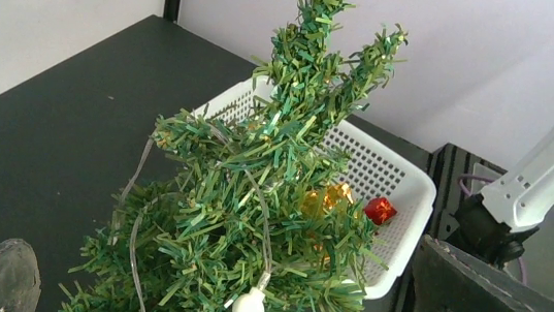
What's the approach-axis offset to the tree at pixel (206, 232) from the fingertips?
Roughly 7.9 cm
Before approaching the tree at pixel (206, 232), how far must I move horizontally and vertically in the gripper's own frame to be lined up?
Left 1.1 cm; down 5.9 cm
